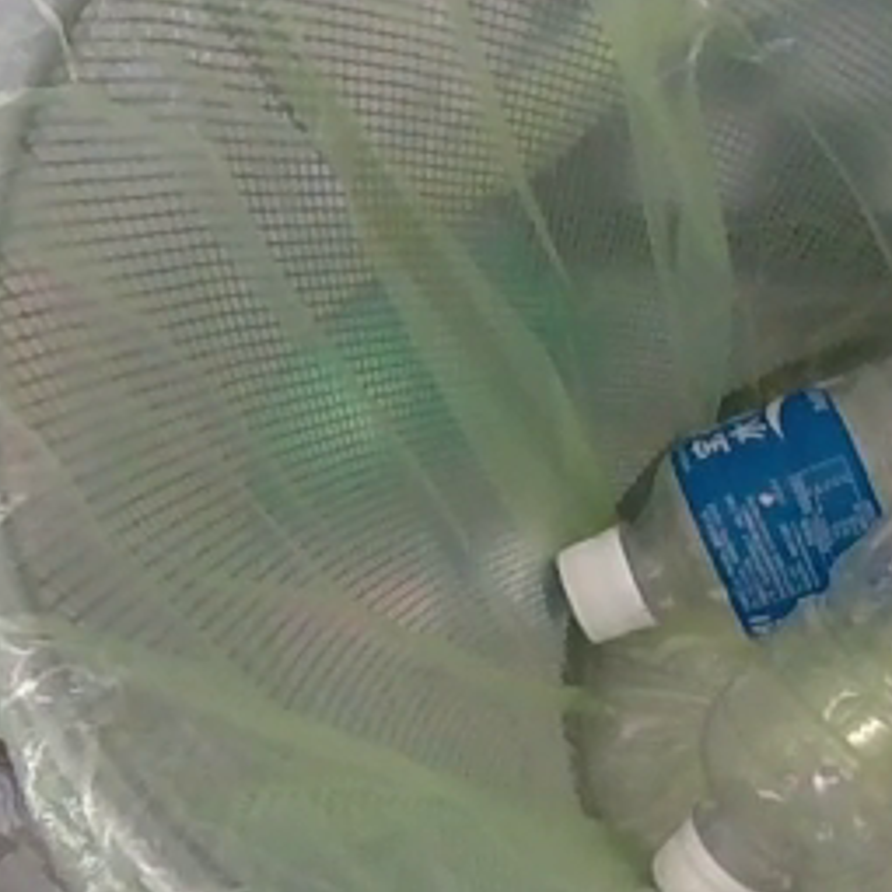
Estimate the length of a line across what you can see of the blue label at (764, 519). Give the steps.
Real size ≈ 4.5 cm
Edge pixels: (704, 545), (865, 476)
Size in pixels = √((865 − 704)² + (545 − 476)²) = 175 px
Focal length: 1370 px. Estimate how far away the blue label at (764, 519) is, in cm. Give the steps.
Depth = focal length × real size ÷ size in pixels = 1370 × 4.5 ÷ 175 = 35.2 cm
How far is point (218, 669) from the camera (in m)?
0.199
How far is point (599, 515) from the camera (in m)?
0.415
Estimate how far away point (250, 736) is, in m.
0.187
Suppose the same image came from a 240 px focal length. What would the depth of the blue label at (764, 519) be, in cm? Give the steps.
Depth = focal length × real size ÷ size in pixels = 240 × 4.5 ÷ 175 = 6.2 cm
